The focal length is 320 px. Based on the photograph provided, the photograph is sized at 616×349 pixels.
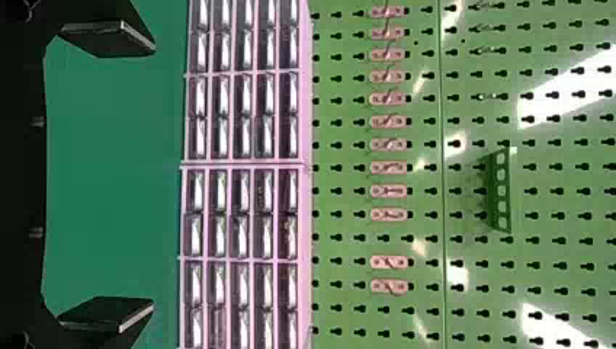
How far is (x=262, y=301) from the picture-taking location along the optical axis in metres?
0.534

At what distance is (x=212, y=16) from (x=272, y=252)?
1.435 ft

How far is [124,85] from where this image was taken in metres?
0.425

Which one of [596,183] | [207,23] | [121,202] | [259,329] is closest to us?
[121,202]

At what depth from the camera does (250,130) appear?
554 mm

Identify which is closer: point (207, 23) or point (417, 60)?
point (207, 23)

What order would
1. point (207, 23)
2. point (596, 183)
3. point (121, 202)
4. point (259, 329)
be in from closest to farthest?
point (121, 202), point (259, 329), point (207, 23), point (596, 183)

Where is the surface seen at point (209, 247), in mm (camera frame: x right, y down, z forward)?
(-174, 123, 548)

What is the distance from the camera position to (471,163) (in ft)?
2.139

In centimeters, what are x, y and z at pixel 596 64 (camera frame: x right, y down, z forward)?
(58.7, -23.1, 63.5)

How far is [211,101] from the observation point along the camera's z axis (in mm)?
564

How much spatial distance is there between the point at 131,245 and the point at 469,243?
61.6cm

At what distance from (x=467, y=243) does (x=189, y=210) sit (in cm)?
54.9

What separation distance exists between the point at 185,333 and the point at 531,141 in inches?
30.36

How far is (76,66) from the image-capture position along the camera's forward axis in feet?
1.153

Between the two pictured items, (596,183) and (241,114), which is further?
(596,183)

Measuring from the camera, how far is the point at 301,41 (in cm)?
56.1

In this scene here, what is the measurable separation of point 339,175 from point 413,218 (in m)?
0.180

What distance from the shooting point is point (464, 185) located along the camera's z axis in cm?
65.0

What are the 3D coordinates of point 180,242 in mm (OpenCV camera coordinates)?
(-226, 114, 550)

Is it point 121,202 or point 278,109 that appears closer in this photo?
point 121,202

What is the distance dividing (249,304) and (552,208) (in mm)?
620

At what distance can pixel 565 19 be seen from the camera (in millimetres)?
648
